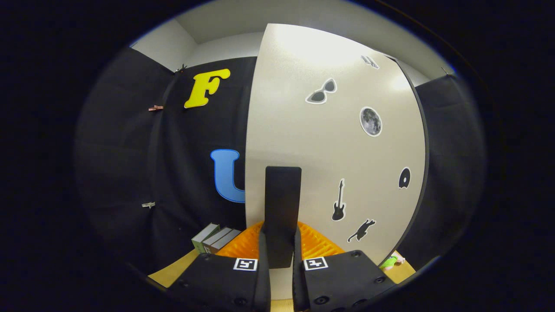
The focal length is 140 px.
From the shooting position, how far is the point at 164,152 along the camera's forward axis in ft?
2.143

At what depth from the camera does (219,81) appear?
26.31 inches

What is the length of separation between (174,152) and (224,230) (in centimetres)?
58.4

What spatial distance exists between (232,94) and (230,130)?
24.5 cm

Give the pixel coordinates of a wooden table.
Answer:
(173,271)

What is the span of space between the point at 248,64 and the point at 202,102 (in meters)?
0.396

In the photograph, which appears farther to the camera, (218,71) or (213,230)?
(218,71)

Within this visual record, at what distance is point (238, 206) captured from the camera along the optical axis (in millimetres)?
680

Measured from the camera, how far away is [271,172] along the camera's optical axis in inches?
4.60

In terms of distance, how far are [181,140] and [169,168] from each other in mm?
209

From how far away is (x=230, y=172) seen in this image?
66.8cm

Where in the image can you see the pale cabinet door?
[303, 143]

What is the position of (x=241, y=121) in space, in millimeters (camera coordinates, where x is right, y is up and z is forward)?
(-203, 237, 677)

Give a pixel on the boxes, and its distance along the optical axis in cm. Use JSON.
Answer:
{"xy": [214, 238], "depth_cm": 38.9}

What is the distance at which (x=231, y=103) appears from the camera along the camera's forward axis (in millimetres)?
674

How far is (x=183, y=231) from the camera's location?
676 millimetres

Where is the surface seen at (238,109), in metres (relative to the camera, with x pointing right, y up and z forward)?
(-0.225, 0.314, 0.676)

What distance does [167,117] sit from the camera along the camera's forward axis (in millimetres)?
642

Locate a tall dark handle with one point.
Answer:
(282, 208)
